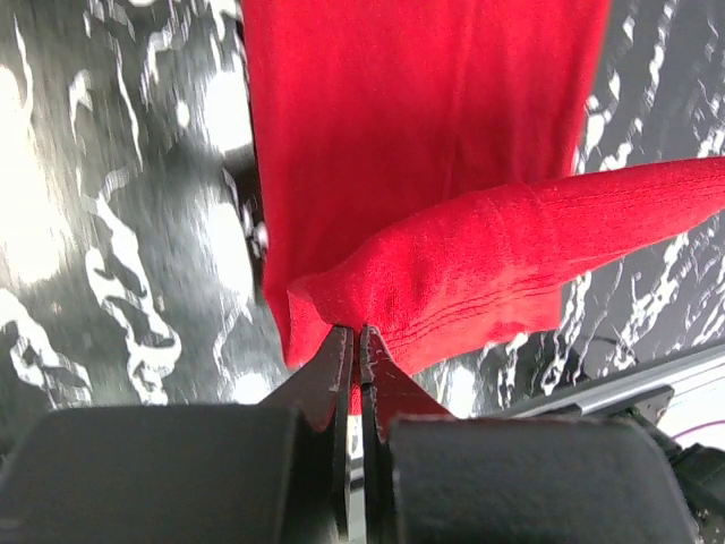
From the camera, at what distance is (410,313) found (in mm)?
159

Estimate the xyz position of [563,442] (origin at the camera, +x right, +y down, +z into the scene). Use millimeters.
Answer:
(15, 12, 32)

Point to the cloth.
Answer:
(453, 204)

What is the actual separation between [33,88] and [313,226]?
0.426 ft

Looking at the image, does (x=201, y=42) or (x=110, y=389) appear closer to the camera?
(x=201, y=42)

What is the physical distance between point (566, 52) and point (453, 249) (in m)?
0.186

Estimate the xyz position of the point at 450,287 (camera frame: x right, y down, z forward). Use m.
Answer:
(0.032, 0.004, 0.165)

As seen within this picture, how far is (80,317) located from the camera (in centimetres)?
21.5

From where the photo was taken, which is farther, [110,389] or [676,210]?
[110,389]

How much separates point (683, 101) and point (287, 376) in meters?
0.385

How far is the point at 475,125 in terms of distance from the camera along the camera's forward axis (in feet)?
0.847

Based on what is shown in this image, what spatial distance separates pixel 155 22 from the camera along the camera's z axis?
0.176m

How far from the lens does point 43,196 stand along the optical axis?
0.609 feet

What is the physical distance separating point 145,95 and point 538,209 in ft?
0.554

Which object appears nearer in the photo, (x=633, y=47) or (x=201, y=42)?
(x=201, y=42)

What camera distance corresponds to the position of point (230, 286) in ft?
0.792

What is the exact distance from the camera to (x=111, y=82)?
0.584 feet

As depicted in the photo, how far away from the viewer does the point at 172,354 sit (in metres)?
0.245
